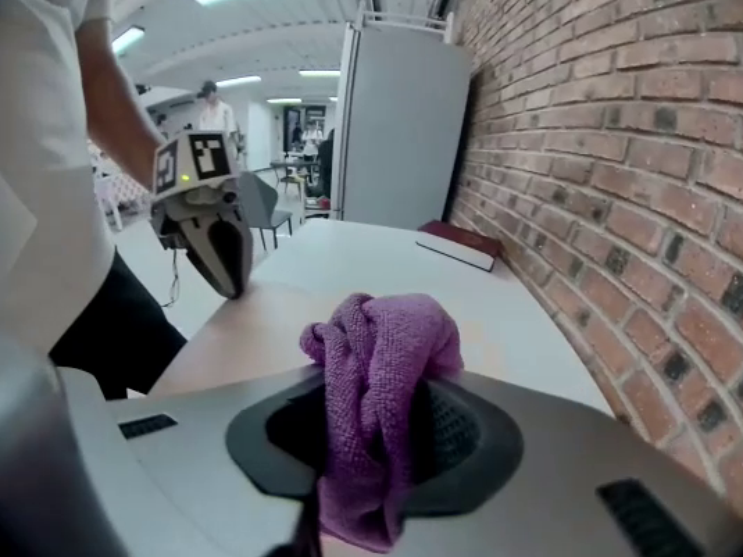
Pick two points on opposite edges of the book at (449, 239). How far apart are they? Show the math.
Actual size ~ 21.2 cm
Edge pixels: (420, 229), (494, 256)
Apparent size = sqrt((494 - 420)**2 + (256 - 229)**2) = 79 px
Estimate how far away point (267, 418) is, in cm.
5.0
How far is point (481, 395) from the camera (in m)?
0.064
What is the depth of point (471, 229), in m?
0.819
